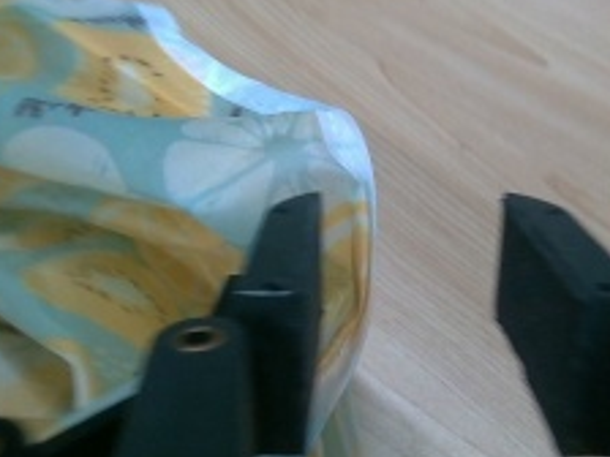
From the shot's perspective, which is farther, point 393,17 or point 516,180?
point 393,17

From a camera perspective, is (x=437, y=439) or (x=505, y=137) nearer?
(x=437, y=439)

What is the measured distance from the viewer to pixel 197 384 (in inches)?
2.47

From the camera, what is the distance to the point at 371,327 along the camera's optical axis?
200 millimetres

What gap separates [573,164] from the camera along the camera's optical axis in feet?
0.741

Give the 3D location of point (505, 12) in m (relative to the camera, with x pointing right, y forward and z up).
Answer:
(0.097, 0.273, 0.105)

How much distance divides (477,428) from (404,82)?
0.146 metres

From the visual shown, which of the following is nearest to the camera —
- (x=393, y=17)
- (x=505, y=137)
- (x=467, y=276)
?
(x=467, y=276)

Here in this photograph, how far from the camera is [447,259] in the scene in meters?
0.210

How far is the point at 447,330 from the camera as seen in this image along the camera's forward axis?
0.197 metres

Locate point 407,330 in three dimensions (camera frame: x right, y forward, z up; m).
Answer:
(0.035, 0.198, -0.034)

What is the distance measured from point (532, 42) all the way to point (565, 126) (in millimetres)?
51

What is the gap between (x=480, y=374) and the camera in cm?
18.9

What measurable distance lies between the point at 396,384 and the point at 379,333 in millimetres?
18

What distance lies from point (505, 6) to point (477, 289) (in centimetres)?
15.3

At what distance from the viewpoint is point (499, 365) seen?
0.621 feet

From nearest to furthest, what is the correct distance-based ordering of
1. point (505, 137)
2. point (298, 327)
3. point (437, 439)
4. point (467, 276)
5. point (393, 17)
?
point (298, 327), point (437, 439), point (467, 276), point (505, 137), point (393, 17)

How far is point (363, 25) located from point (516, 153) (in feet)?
0.321

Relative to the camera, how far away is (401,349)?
19.5 cm

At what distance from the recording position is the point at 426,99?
0.818ft

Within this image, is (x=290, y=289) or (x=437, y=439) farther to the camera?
(x=437, y=439)

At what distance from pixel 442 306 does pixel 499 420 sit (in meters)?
0.041

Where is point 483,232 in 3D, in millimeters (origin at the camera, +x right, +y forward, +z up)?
(66, 214, -2)
